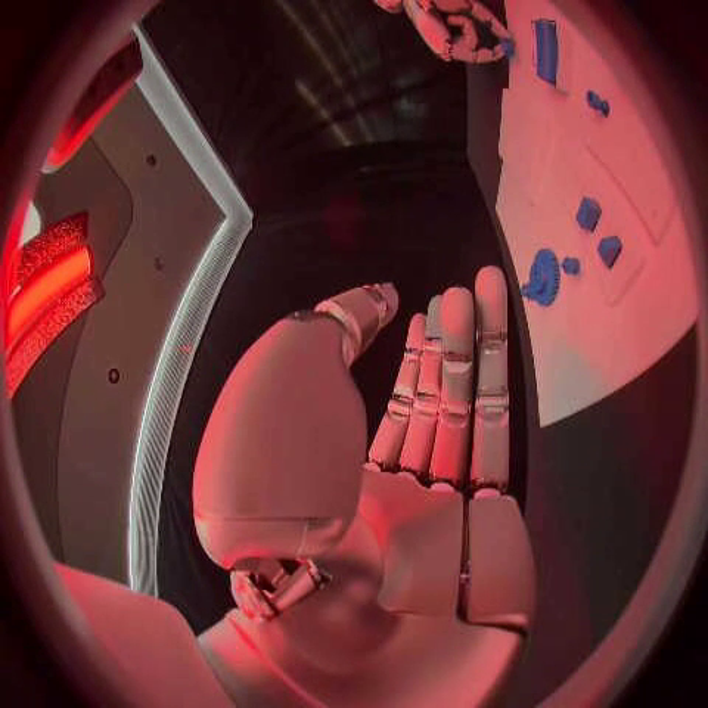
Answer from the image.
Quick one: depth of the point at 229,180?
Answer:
approximately 1.38 metres
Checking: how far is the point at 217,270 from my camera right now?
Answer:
approximately 1.39 metres
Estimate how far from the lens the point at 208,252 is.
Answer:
approximately 1.31 metres
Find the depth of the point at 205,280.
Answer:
approximately 1.29 metres
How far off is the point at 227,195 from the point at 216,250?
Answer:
approximately 0.47 metres
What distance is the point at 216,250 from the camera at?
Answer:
approximately 1.36 metres
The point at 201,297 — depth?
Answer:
approximately 1.26 metres
